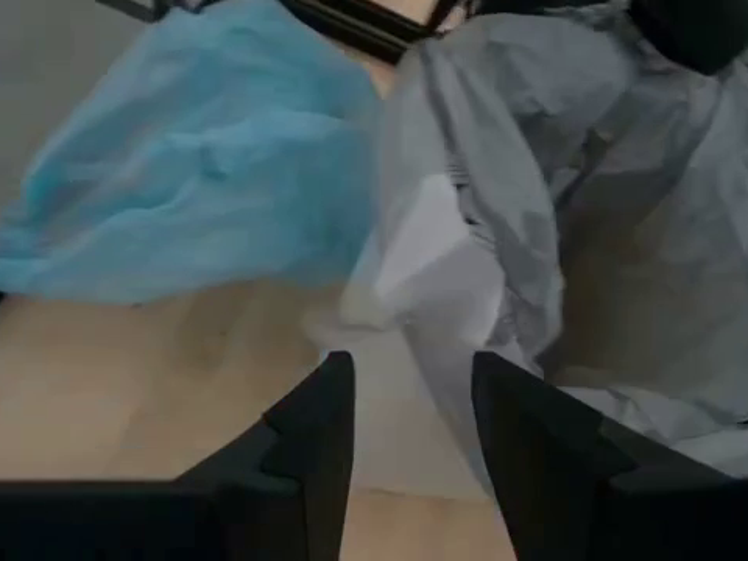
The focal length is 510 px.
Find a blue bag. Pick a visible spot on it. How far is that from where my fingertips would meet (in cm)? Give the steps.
Where the fingertips would meet: at (419, 373), depth ≈ 11.0 cm
Blue bag: at (198, 186), depth ≈ 30.0 cm
Ahead = object depth − fingertip depth = 30.0 − 11.0 = 19.0 cm
Right of the fingertips ≈ -11.4 cm
Down from the fingertips ≈ -7.8 cm
Straight-line distance = √(ahead² + right² + down²) = √(19.0² + (-11.4)² + (-7.8)²) = 23.5 cm
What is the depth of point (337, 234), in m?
0.333
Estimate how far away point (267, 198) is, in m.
0.312
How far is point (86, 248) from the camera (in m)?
0.299
